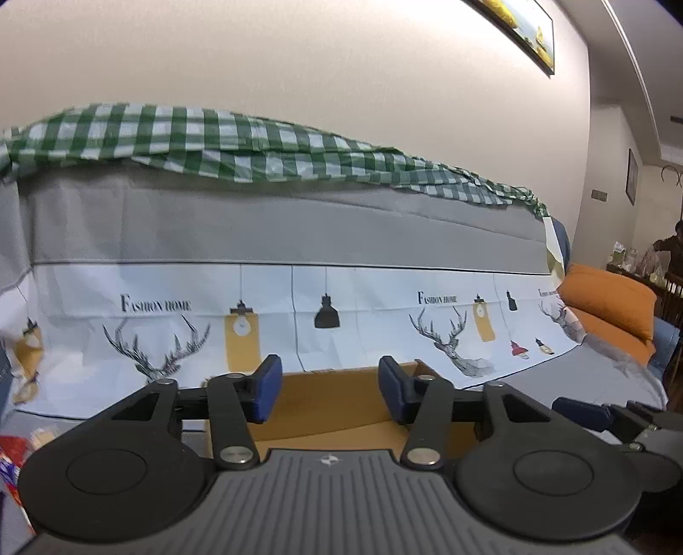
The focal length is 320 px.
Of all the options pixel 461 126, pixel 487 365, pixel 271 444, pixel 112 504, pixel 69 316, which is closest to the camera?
pixel 112 504

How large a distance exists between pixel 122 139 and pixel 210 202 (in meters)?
0.21

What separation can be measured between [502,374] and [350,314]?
405 millimetres

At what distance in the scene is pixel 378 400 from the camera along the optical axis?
0.41 meters

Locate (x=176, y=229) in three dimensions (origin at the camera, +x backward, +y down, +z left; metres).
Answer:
(-0.494, -0.085, 0.285)

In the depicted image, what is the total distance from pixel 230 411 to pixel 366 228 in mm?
627

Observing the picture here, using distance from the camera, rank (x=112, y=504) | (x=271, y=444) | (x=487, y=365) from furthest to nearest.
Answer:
(x=487, y=365) → (x=271, y=444) → (x=112, y=504)

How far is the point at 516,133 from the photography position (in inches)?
42.66

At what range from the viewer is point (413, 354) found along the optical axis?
0.67 metres

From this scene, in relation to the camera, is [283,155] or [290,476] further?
[283,155]

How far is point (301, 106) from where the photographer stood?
2.243ft

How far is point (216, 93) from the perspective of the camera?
1.924 ft

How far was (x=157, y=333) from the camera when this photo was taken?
47.7 centimetres

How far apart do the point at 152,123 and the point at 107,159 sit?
0.11 m

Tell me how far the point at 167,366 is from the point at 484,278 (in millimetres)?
828

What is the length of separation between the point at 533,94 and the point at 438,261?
3.596 ft

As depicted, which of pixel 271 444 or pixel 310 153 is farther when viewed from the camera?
pixel 310 153

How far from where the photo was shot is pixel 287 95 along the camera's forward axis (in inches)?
26.05

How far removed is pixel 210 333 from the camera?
20.71 inches

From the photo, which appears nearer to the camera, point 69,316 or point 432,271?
point 69,316

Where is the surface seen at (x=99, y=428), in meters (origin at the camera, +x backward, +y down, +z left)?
(-0.055, 0.037, 0.060)

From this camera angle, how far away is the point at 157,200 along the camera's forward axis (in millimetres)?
472

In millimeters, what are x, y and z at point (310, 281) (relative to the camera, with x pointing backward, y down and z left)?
(-618, 7, 61)
